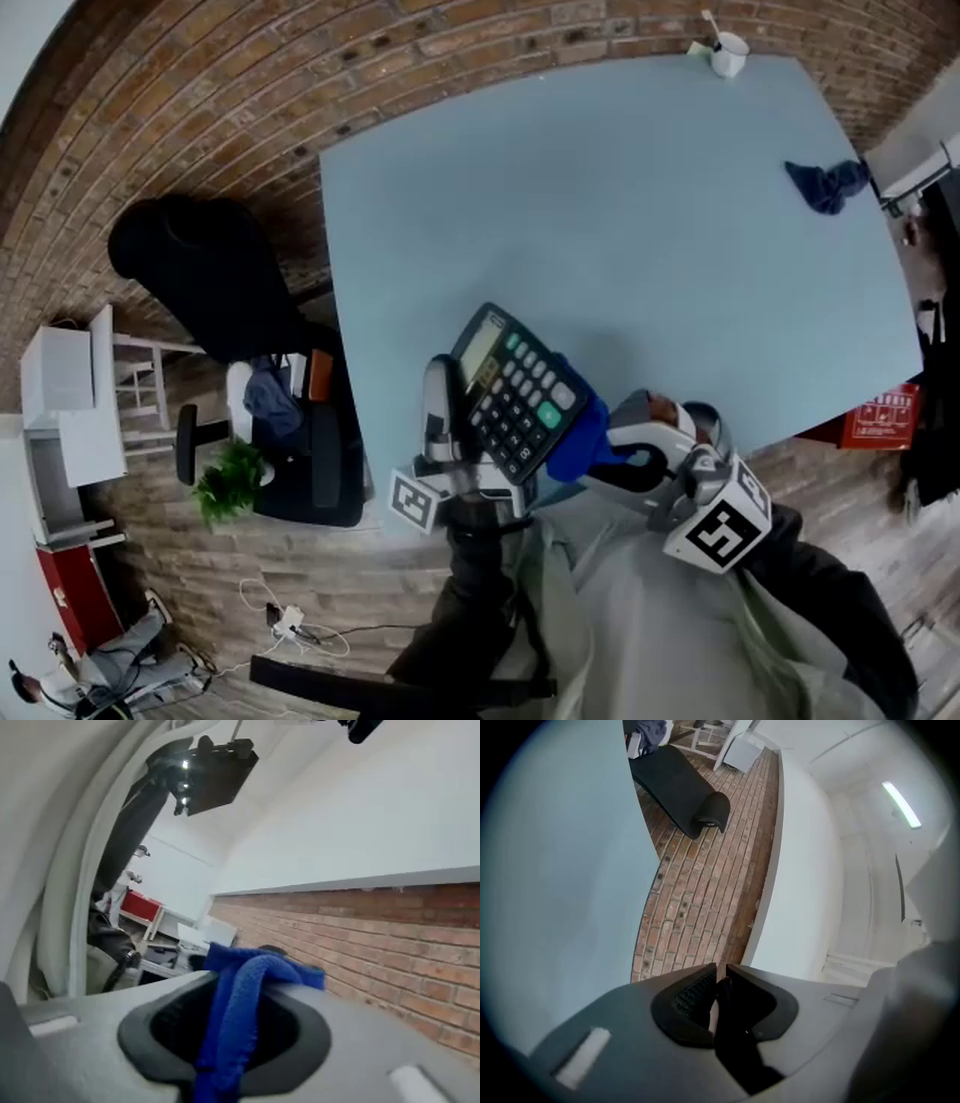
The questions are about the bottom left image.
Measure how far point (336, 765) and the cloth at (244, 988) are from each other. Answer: 5.5 feet
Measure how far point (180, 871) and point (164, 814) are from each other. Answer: 5.3 feet
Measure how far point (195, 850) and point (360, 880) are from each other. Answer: 12.5 feet
